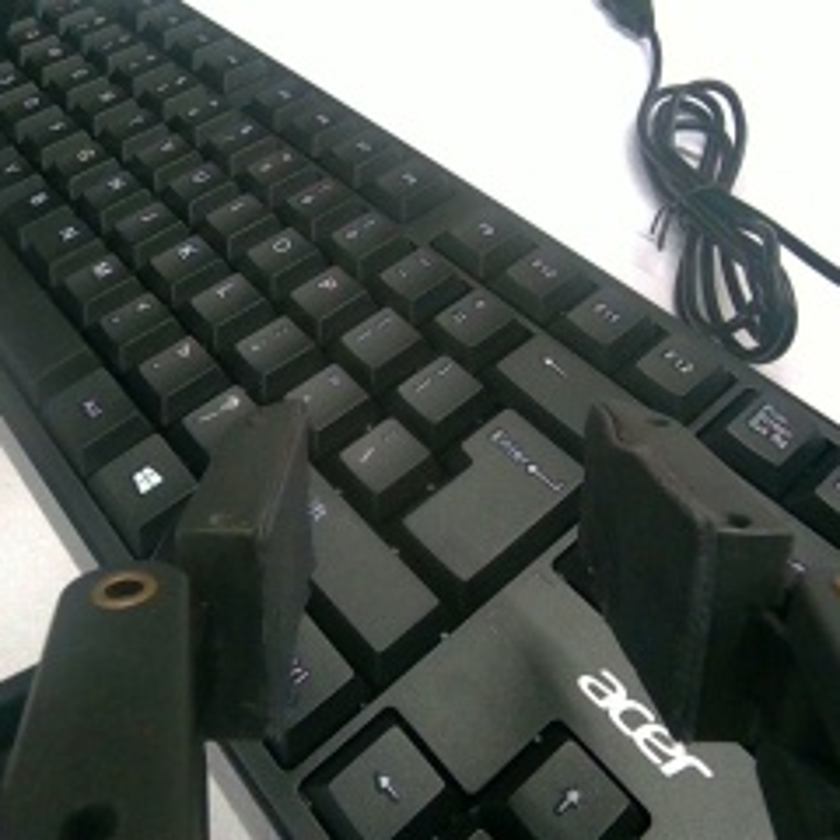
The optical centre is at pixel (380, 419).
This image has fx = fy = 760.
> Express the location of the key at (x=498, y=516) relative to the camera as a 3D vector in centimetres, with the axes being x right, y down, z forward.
(2.2, 1.8, 13.9)
